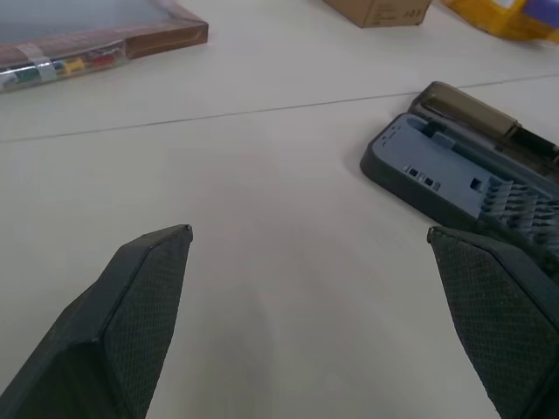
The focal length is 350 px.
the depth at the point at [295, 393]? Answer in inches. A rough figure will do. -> Around 5 inches.
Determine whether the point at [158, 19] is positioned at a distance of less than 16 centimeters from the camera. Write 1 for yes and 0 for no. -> 0
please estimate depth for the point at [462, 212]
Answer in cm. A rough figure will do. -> Around 20 centimeters.
